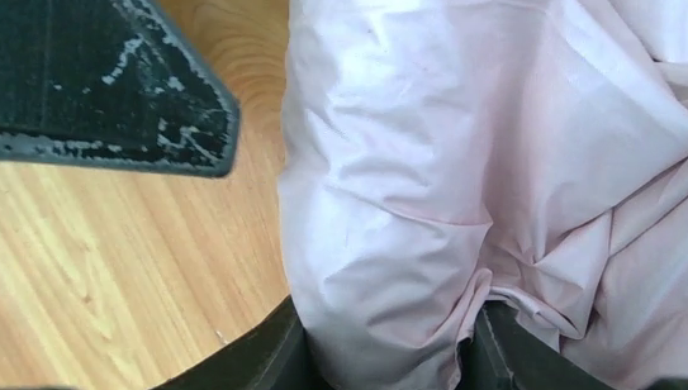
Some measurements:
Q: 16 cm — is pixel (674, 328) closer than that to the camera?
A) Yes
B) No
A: A) Yes
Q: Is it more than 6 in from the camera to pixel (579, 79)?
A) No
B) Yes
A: A) No
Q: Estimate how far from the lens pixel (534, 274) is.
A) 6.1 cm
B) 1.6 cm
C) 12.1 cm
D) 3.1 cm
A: C) 12.1 cm
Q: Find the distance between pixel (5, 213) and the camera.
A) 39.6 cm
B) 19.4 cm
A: B) 19.4 cm
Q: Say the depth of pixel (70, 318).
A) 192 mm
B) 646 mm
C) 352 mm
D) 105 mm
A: A) 192 mm
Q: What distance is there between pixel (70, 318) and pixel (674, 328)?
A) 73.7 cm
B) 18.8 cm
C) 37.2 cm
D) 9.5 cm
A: B) 18.8 cm
